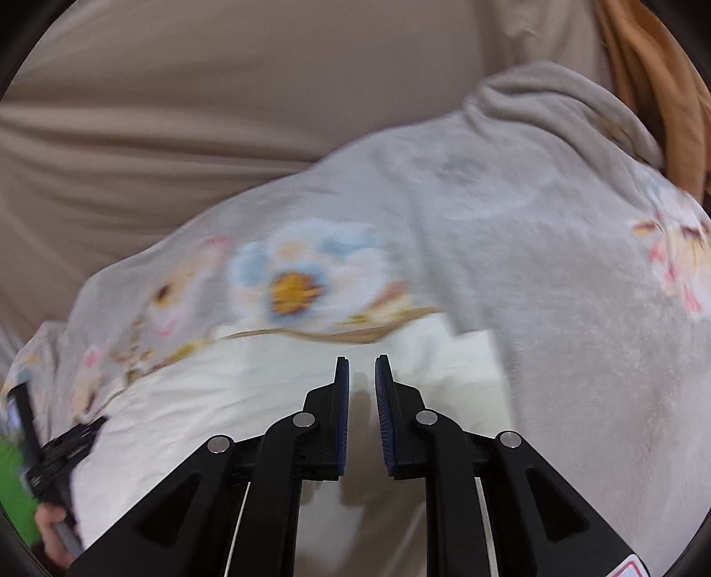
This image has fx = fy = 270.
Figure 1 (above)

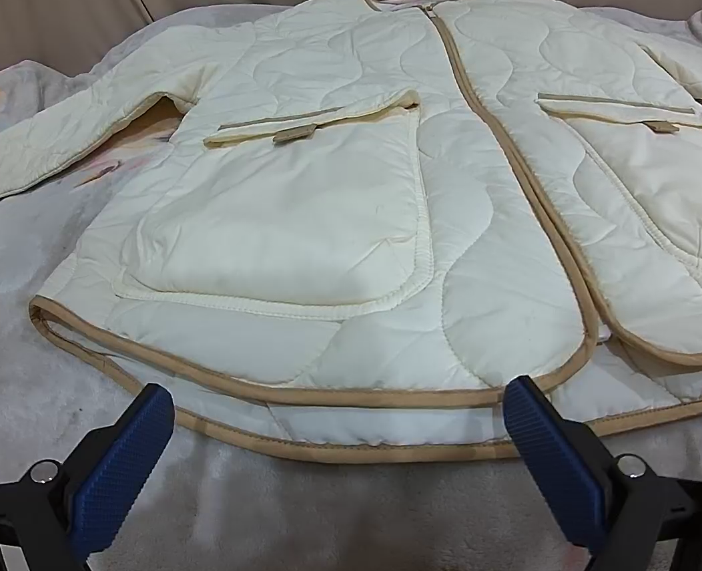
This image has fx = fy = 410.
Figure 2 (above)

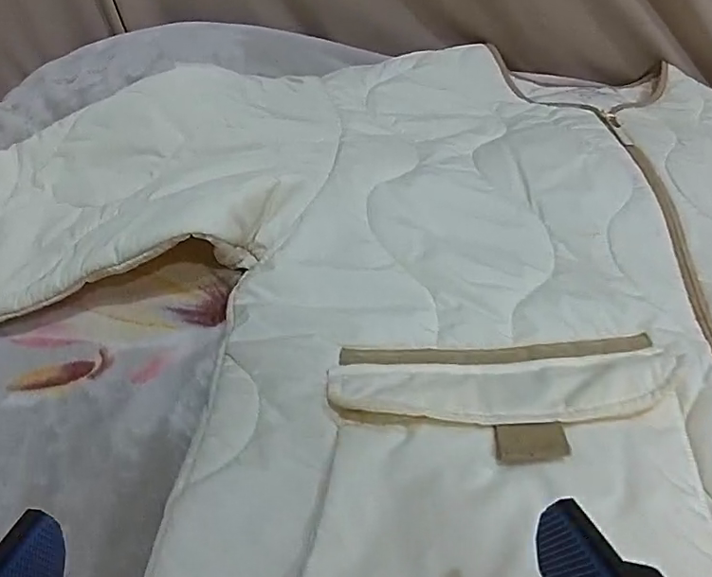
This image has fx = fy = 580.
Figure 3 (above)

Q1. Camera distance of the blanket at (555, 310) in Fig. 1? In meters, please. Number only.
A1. 0.166

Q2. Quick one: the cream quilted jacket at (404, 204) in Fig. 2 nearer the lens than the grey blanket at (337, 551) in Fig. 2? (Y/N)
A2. N

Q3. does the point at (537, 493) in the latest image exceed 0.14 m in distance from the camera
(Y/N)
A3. Y

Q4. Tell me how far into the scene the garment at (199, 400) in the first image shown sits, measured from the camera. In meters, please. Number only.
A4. 0.143

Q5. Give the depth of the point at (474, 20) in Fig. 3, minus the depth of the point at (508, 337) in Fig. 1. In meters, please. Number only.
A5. 0.325

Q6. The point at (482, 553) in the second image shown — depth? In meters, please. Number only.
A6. 0.104

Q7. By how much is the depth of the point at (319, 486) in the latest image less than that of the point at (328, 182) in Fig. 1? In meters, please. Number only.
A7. 0.163

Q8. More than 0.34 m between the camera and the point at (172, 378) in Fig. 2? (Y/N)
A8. N

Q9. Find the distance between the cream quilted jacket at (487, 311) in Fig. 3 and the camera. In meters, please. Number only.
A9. 0.278

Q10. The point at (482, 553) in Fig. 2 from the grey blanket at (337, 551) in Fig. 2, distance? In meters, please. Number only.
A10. 0.045

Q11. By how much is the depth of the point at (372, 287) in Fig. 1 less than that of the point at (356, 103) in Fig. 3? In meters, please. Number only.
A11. 0.186

